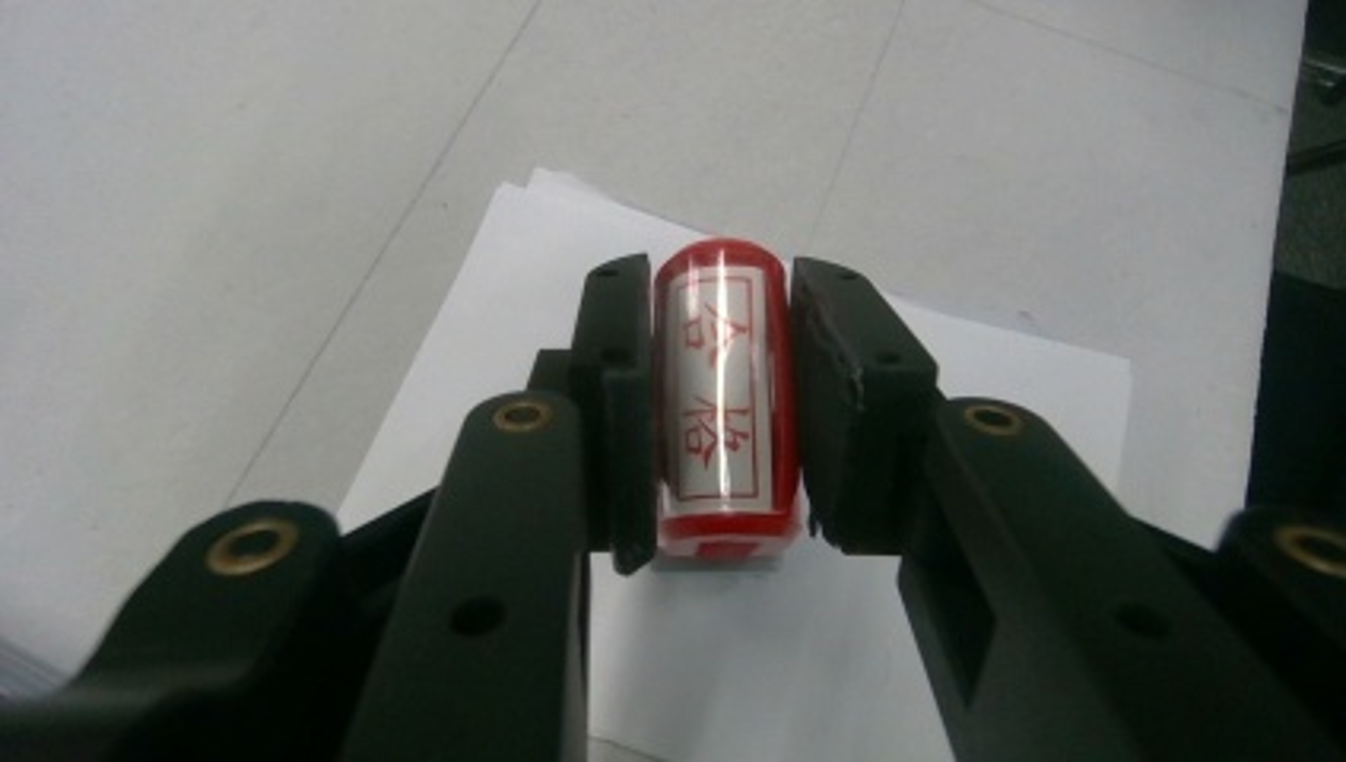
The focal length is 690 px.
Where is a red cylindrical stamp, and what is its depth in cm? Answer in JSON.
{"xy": [722, 309], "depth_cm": 10.6}
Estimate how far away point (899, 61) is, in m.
0.184
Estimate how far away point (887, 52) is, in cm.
18.5
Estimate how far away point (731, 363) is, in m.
0.103
